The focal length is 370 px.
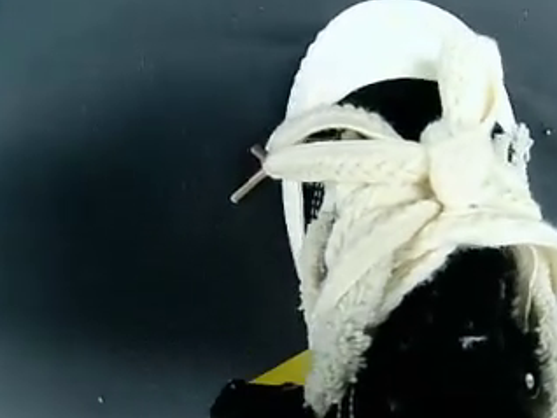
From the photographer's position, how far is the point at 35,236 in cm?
16.5

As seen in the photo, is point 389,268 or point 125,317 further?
point 125,317

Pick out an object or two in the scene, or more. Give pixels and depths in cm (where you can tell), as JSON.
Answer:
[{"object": "shoe", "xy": [423, 191], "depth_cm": 8.0}, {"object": "tongue", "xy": [447, 382]}]

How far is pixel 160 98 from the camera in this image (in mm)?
162

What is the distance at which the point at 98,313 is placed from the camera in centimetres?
16.3

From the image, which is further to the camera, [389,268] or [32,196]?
[32,196]

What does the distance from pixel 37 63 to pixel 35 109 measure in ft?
0.09

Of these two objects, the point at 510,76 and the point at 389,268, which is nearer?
the point at 389,268

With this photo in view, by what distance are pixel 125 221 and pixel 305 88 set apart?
100 millimetres

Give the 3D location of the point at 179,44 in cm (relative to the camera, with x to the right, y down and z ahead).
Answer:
(-5.0, -7.8, 16.2)

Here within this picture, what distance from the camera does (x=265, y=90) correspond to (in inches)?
6.30

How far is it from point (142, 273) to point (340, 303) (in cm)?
11.6

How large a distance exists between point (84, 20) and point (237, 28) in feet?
0.29

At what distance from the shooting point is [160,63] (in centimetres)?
16.2

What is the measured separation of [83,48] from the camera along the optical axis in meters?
0.16

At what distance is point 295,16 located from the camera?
0.16 metres

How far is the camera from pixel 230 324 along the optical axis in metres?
0.16

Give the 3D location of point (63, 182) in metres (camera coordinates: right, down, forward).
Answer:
(-0.109, -0.013, 0.164)
